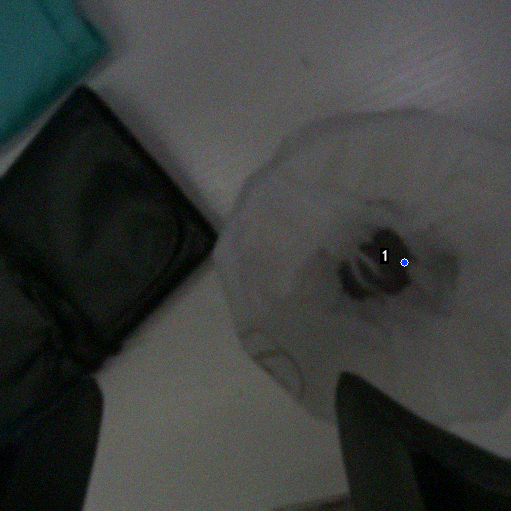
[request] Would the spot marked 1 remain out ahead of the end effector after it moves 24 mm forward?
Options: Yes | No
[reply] Yes
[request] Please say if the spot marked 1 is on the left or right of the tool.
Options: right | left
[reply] right
